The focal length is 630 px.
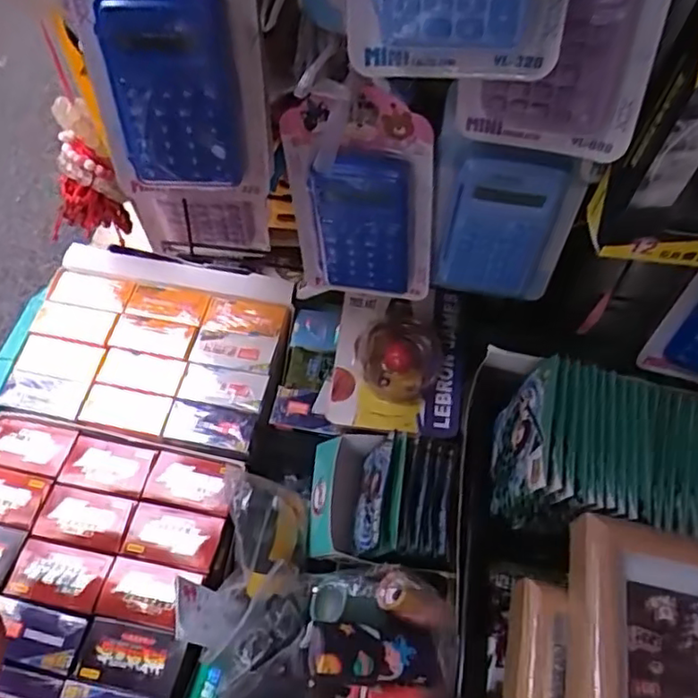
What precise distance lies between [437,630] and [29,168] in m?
1.03

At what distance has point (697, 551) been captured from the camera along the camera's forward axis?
0.33m

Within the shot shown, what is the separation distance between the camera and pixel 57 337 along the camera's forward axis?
564mm

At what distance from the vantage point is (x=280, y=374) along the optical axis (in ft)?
1.80

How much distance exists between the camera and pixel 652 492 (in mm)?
367

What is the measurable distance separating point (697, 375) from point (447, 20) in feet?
1.05

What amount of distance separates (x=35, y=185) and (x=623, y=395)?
3.352 feet

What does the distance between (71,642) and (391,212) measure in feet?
1.18

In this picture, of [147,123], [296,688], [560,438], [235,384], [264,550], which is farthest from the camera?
[235,384]

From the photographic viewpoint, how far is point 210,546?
1.514 ft

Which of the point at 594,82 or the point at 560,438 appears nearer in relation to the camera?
the point at 594,82

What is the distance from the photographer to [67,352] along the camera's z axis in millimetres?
557

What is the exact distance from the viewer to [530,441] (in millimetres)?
382

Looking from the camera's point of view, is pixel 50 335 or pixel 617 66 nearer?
pixel 617 66

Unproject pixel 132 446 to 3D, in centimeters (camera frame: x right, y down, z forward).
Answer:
(-17.3, 7.9, 50.3)

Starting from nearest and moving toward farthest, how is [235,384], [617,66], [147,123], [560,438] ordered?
[617,66] → [147,123] → [560,438] → [235,384]

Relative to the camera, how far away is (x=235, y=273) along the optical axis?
58.1cm

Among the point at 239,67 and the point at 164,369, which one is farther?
the point at 164,369

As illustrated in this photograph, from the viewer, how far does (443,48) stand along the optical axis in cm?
26.1

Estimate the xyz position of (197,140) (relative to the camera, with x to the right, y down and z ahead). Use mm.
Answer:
(-81, -112, 335)

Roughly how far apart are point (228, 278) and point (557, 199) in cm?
31.9

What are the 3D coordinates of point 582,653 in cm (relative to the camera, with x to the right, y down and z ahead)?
(11.9, 15.5, 32.0)

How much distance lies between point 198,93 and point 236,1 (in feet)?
0.15
